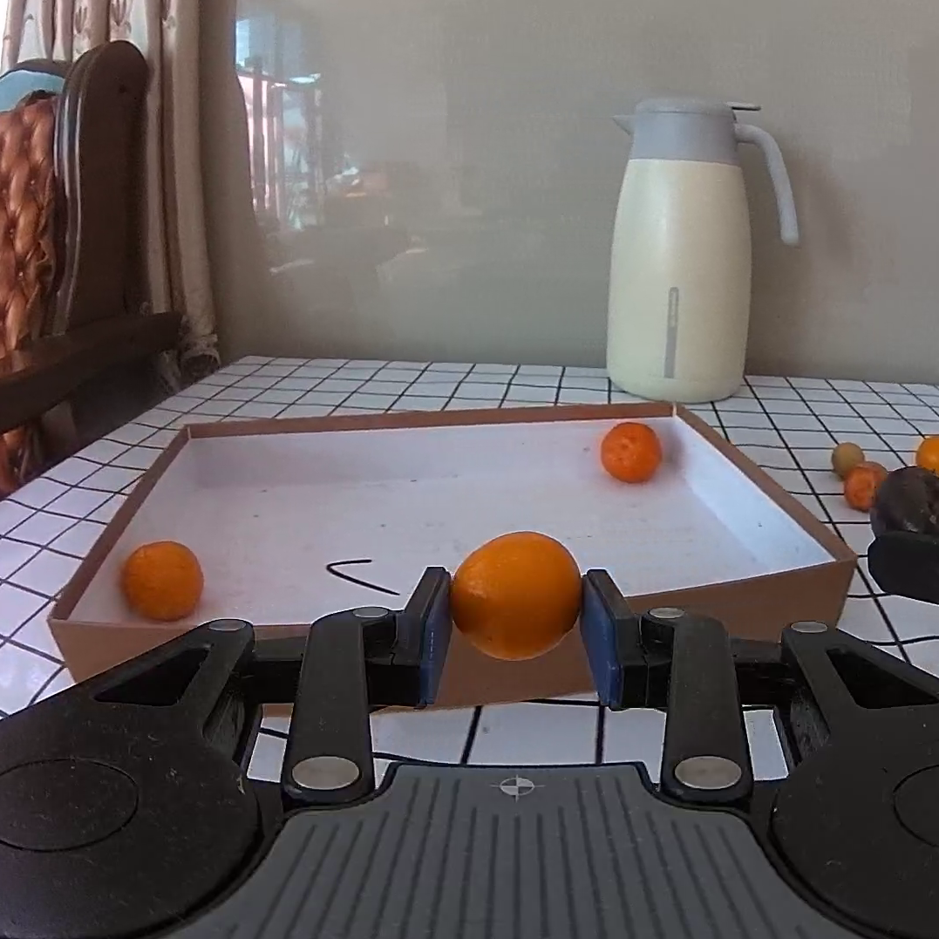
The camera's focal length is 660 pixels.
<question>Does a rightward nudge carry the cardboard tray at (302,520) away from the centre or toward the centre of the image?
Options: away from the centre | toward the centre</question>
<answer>toward the centre</answer>
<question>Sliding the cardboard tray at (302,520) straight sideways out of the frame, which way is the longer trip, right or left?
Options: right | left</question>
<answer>right</answer>
